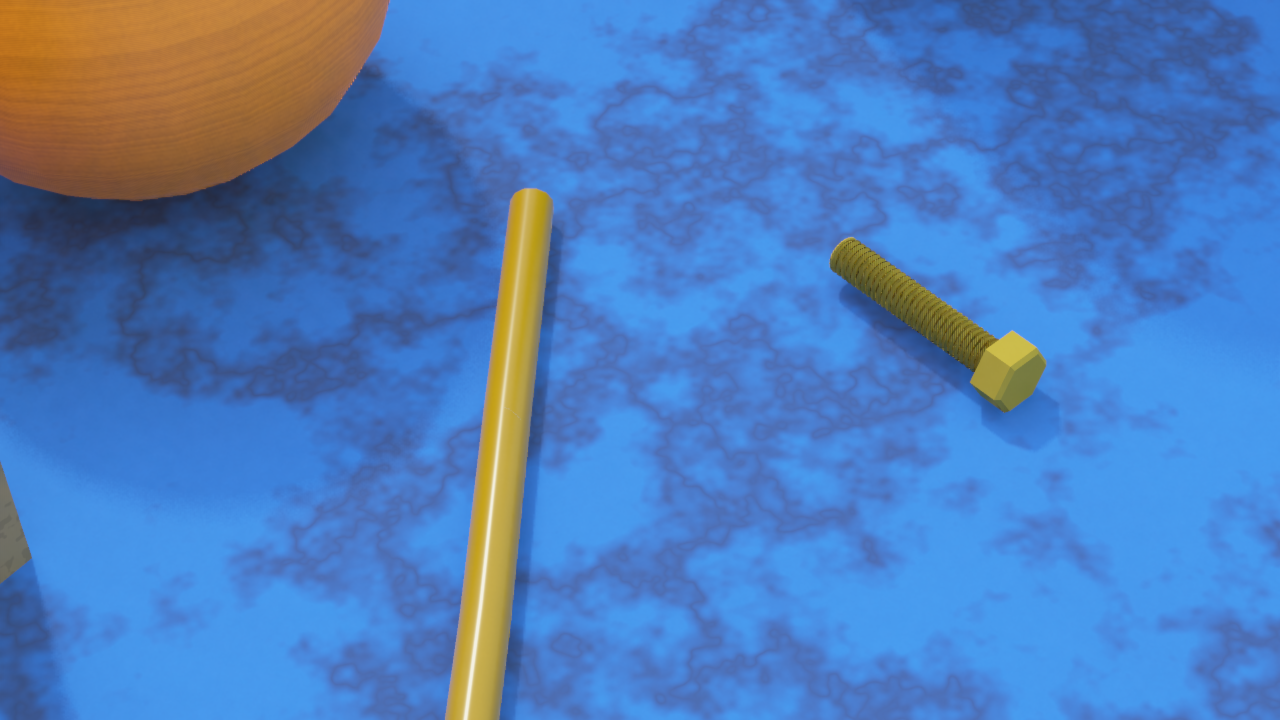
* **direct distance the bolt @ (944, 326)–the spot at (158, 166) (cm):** 11
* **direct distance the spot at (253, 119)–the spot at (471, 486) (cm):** 6
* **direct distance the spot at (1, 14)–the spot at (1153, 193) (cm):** 17
